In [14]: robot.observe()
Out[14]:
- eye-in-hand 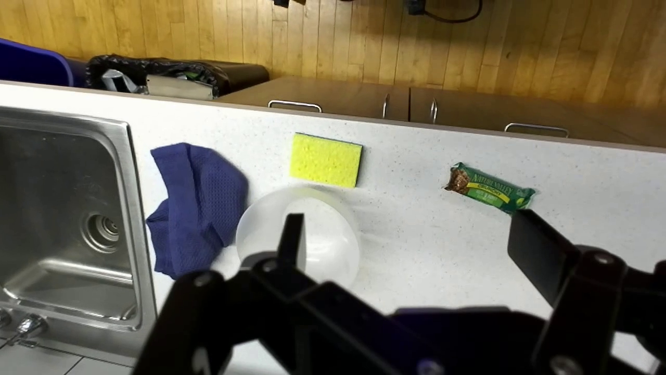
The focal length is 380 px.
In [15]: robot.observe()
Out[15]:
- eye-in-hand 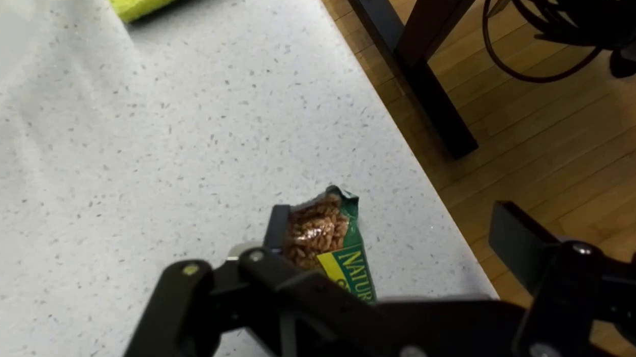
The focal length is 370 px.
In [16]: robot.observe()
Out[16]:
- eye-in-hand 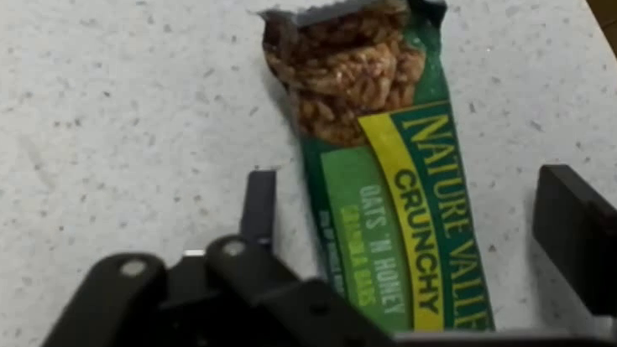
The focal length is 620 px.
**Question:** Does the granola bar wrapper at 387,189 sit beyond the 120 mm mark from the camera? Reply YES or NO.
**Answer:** YES

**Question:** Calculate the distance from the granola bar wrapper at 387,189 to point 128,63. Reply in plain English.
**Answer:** The straight-line distance between the granola bar wrapper at 387,189 and point 128,63 is 84 mm.

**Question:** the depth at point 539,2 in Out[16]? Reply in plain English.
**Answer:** The photo places point 539,2 in Out[16] at a depth of 182 mm.

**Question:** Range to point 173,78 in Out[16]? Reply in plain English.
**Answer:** Point 173,78 in Out[16] has a depth from the camera of 181 mm.

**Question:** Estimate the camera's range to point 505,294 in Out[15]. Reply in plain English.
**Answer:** The camera sees point 505,294 in Out[15] at a depth of 1045 mm.

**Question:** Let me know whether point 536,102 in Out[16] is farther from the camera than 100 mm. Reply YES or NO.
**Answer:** YES

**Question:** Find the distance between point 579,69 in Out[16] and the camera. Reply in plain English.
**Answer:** The estimated depth of point 579,69 in Out[16] from the camera is 185 mm.

